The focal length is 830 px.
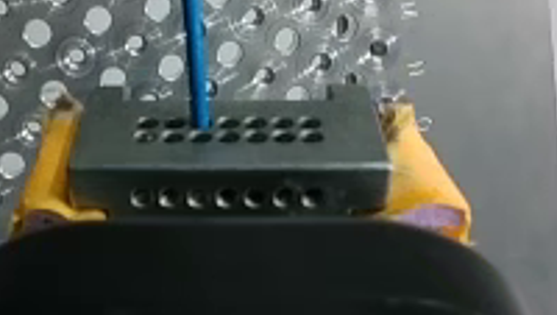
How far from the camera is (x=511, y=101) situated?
1.016ft

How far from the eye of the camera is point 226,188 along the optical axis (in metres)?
0.121

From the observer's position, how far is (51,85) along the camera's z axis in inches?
10.70

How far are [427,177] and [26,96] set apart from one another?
7.18 inches

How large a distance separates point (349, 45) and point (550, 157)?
0.089 m

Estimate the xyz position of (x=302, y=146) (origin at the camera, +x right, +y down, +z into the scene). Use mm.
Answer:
(3, -2, 122)

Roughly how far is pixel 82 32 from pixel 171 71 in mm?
32

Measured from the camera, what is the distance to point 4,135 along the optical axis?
0.272m

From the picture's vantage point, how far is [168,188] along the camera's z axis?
0.120 metres

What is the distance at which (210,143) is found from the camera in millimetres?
123

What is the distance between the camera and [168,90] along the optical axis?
281mm

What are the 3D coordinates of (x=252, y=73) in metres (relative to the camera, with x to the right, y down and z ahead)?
(-0.009, -0.029, 0.286)

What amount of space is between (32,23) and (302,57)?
9.1cm

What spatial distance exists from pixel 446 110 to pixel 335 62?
0.148ft

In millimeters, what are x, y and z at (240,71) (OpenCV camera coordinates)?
(-13, -29, 285)

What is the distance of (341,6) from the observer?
287mm

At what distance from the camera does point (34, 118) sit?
273mm

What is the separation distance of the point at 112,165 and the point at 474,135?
0.215m
